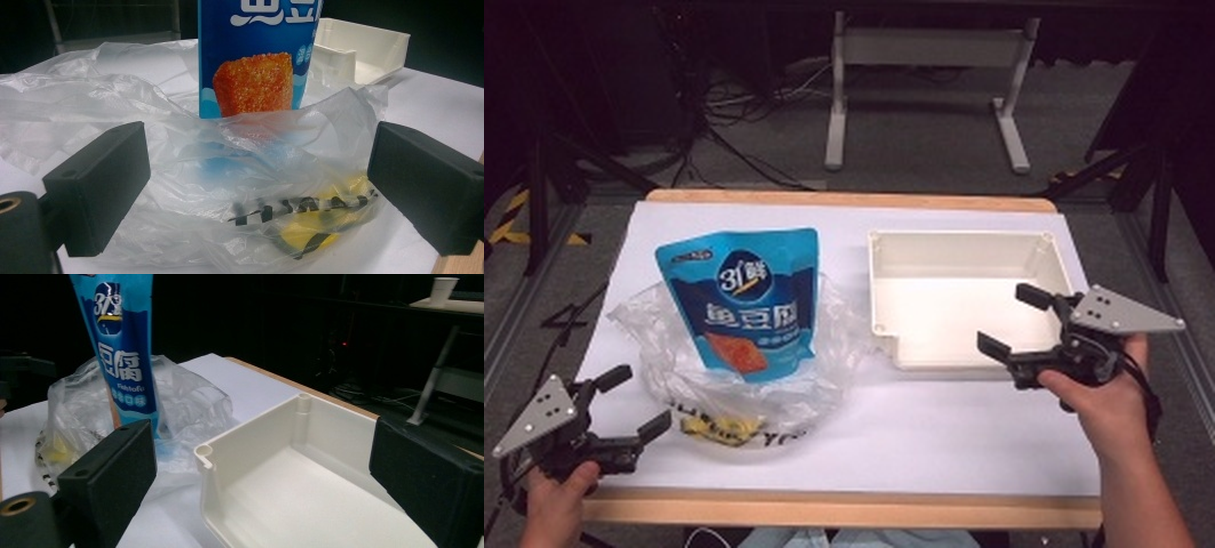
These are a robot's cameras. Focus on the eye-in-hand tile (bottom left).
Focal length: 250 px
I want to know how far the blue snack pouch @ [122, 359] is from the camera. 11.0 inches
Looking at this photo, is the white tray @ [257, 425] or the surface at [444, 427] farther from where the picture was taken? The surface at [444, 427]
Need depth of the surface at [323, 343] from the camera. 71.1 inches
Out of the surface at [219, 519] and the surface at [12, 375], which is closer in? The surface at [219, 519]
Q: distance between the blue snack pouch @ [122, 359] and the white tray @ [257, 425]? 6.9 inches
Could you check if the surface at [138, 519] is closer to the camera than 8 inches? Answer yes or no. No
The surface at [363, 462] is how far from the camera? 12.5 inches
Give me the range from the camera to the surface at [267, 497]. 11.9 inches
